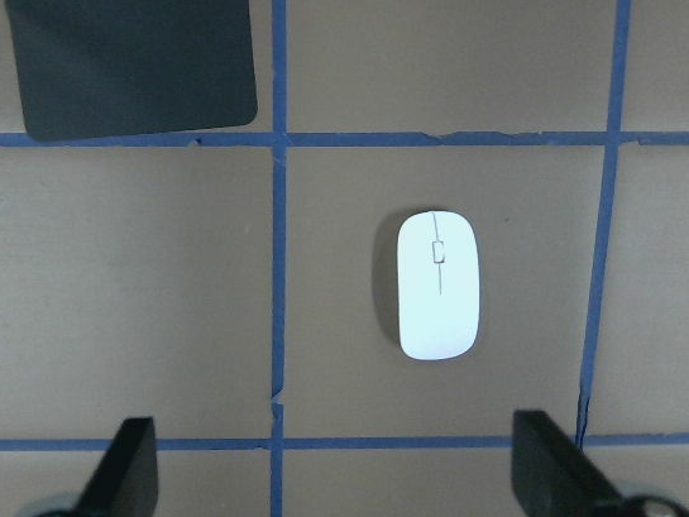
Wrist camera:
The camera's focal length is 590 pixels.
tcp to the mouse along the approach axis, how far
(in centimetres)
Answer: approx. 25.5 centimeters
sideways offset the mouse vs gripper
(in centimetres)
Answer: right 9.2 centimeters
